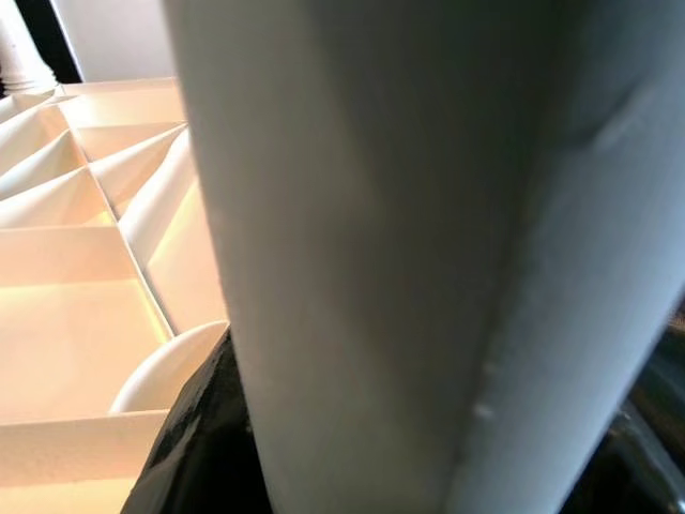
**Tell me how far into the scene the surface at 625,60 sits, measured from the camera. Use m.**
Approximately 0.036 metres.

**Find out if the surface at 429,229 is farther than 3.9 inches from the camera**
No.

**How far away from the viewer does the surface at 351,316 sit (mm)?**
Approximately 51 millimetres.

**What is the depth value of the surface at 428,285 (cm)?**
Approximately 4.7 centimetres.

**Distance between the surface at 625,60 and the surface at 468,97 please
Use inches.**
Approximately 0.5 inches.

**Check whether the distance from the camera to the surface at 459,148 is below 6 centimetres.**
Yes.

